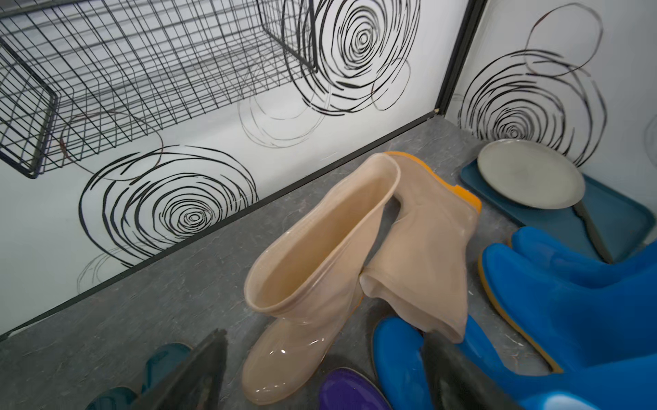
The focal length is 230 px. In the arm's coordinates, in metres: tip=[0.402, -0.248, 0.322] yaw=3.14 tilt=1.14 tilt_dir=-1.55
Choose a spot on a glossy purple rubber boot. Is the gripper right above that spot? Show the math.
Glossy purple rubber boot: pixel (347, 392)
Spot straight below the gripper: (338, 380)
Gap right in the picture: about 0.012 m
Gap up in the picture: about -0.012 m
Picture right, in the arm's axes = (cos(yaw), sin(yaw)) = (cos(3.14), sin(3.14)) = (-1.000, 0.002)
Picture up, in the arm's axes = (-sin(yaw), cos(yaw)) = (-0.002, -1.000)
Move = gap right * picture right + gap up * picture up = 0.012 * (-1.000, 0.002) + (-0.012) * (-0.002, -1.000) = (-0.012, 0.012) m
Target = tip + move = (0.402, -0.248) + (-0.012, 0.012) = (0.390, -0.236) m
Length of the move = sqrt((-0.012)^2 + 0.012^2) = 0.017 m
Lined up (within 0.02 m)? 0.017 < 0.02, so yes
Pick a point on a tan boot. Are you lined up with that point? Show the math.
Tan boot: pixel (302, 286)
Spot straight below the gripper: (338, 380)
Gap right in the picture: about -0.020 m
Gap up in the picture: about 0.039 m
Picture right, in the arm's axes = (cos(yaw), sin(yaw)) = (cos(3.14), sin(3.14)) = (-1.000, 0.002)
Picture up, in the arm's axes = (-sin(yaw), cos(yaw)) = (-0.002, -1.000)
Move = gap right * picture right + gap up * picture up = -0.020 * (-1.000, 0.002) + 0.039 * (-0.002, -1.000) = (0.020, -0.039) m
Target = tip + move = (0.402, -0.248) + (0.020, -0.039) = (0.422, -0.287) m
Length of the move = sqrt(0.020^2 + (-0.039)^2) = 0.044 m
Lined up (within 0.02 m)? 0.044 >= 0.02, so no
